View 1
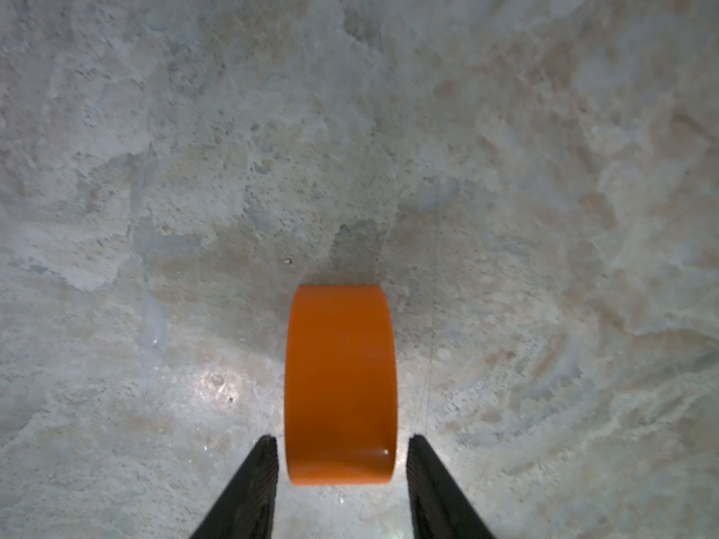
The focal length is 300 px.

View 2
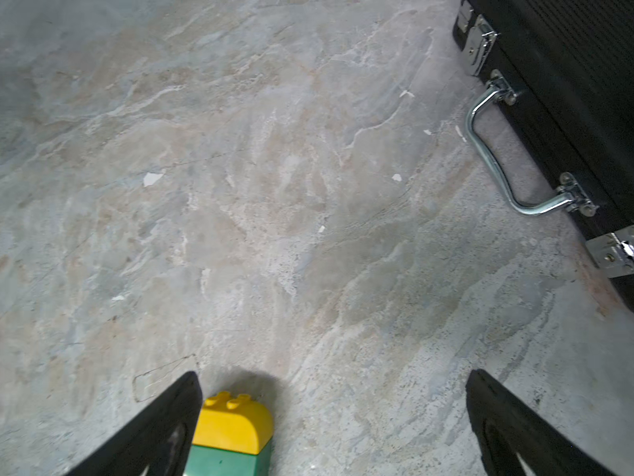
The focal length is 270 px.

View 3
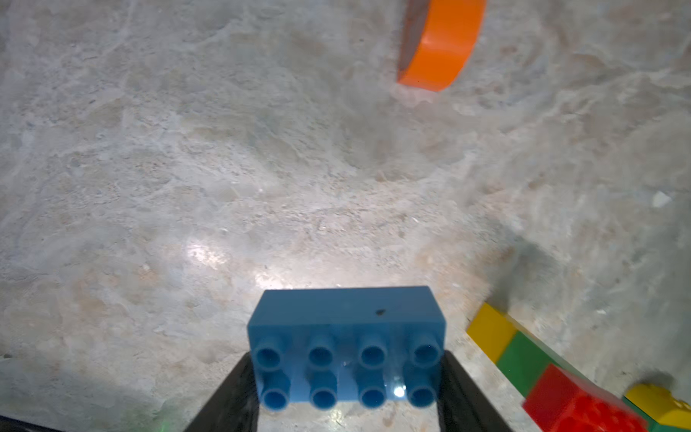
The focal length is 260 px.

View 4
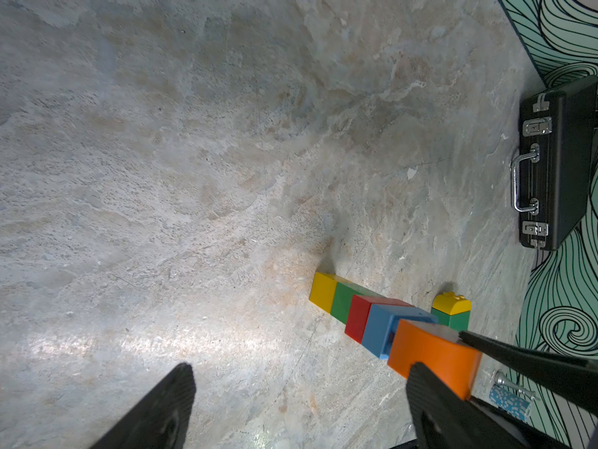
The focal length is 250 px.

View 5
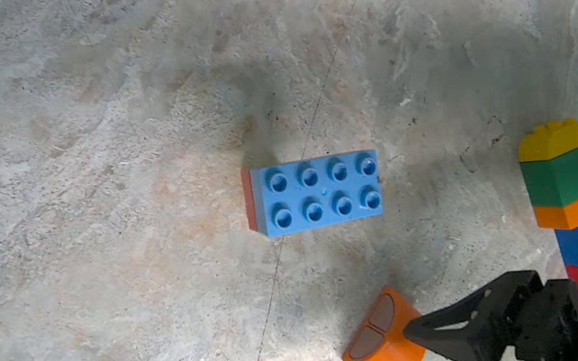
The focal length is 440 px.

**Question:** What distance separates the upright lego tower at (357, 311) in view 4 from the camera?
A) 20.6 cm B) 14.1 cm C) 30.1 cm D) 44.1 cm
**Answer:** A) 20.6 cm

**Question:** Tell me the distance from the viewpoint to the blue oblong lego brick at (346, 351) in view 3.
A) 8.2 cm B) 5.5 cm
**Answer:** A) 8.2 cm

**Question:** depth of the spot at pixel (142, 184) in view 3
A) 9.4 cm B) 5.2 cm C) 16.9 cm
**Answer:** C) 16.9 cm

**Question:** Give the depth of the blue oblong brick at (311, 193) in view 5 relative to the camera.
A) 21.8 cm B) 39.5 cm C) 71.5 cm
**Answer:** A) 21.8 cm

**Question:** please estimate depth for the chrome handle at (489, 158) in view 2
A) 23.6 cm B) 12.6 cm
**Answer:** A) 23.6 cm

